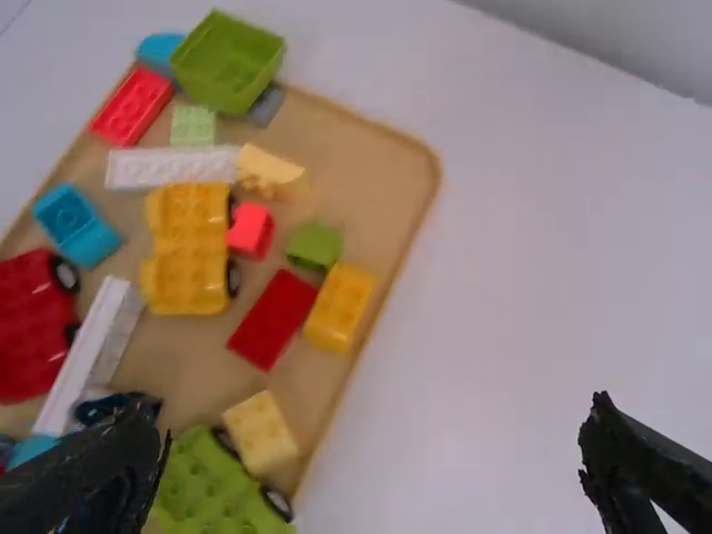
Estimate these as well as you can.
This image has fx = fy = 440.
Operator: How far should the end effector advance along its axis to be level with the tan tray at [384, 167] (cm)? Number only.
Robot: 27.3
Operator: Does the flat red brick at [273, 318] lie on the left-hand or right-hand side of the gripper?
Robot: left
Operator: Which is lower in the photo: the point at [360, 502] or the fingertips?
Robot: the point at [360, 502]
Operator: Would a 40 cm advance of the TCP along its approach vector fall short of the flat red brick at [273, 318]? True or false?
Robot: false
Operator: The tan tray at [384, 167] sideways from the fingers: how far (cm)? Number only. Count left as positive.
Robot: -1.4
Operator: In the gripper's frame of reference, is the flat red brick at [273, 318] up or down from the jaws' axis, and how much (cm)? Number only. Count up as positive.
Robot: -8.5
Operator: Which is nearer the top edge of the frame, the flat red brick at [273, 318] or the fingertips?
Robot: the flat red brick at [273, 318]
